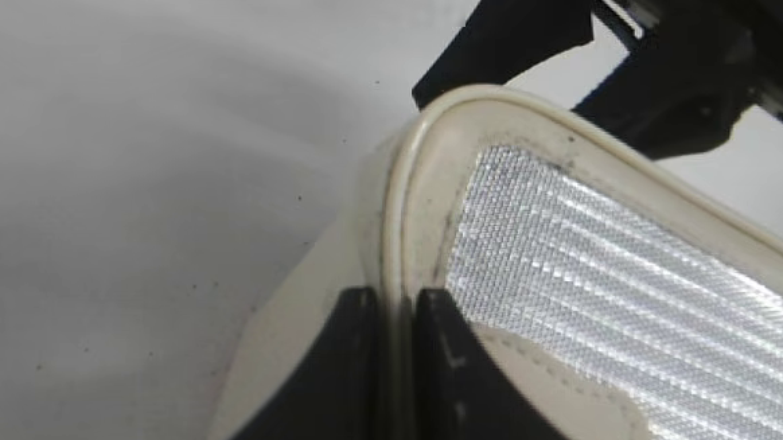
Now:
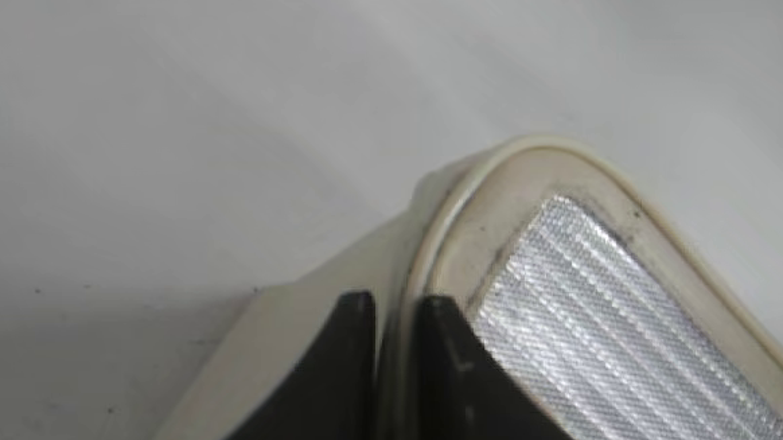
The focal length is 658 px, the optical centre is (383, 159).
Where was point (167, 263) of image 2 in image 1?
[154, 313]
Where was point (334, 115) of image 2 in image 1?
[281, 127]
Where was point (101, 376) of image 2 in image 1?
[118, 437]
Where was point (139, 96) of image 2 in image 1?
[83, 163]
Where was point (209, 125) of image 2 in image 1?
[160, 172]
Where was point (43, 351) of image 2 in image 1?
[55, 429]
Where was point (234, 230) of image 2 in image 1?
[212, 264]
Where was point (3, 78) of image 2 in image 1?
out of view
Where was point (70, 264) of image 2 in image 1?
[59, 340]
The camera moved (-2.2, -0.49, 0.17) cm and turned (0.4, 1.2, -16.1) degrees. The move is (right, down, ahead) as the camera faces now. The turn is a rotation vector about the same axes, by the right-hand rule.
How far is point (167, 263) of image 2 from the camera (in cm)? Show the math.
Same point in image 1: (154, 313)
Lens distortion: small
Without the rotation = (154, 313) rotated by (-0.4, -1.2, 16.1) degrees = (103, 247)
Disparity in x = 103 - 167 = -64 px
Pixels from centre = 103 - 383 = -280 px
Depth = (focal length * move right - pixels from centre * move ahead) / disparity = (658 * (-2.2) - (-280) * 0.17) / (-64) = (-1447.6 - (-47.6)) / (-64) = -1400 / (-64) = 21.9 cm
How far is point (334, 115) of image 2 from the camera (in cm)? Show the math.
Same point in image 1: (281, 127)
Lens distortion: small
Without the rotation = (281, 127) rotated by (-0.4, -1.2, 16.1) degrees = (279, 102)
Disparity in x = 279 - 334 = -55 px
Pixels from centre = 279 - 383 = -104 px
Depth = (focal length * move right - pixels from centre * move ahead) / disparity = (658 * (-2.2) - (-104) * 0.17) / (-55) = (-1447.6 - (-17.68)) / (-55) = -1429.92 / (-55) = 26.0 cm
